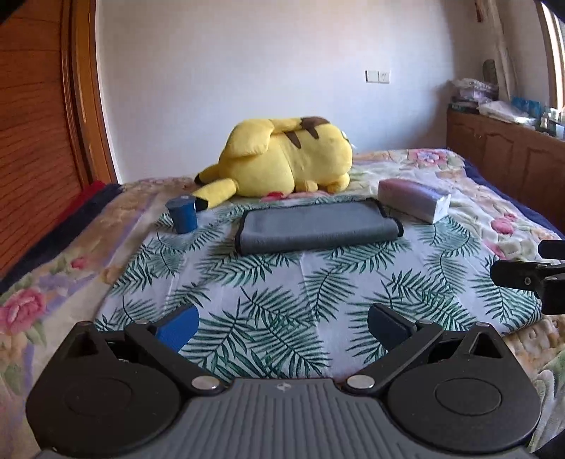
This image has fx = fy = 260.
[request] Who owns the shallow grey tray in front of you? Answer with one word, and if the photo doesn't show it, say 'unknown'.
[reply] Unknown
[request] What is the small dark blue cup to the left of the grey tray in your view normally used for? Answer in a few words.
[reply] Holding drinks
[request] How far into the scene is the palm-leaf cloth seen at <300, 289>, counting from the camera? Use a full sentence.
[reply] Measured from the camera, the palm-leaf cloth seen at <300, 289> is 35.3cm away.
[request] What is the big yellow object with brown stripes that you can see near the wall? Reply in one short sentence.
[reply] It is a plush toy.
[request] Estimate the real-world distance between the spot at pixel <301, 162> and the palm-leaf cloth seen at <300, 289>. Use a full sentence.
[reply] As the crow flies, the spot at pixel <301, 162> to the palm-leaf cloth seen at <300, 289> is 45.2cm.
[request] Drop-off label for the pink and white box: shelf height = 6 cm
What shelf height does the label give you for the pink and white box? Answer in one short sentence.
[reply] The label gives a shelf height of 6 cm.
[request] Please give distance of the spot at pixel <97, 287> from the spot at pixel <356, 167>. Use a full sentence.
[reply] The distance of the spot at pixel <97, 287> from the spot at pixel <356, 167> is about 86.8cm.
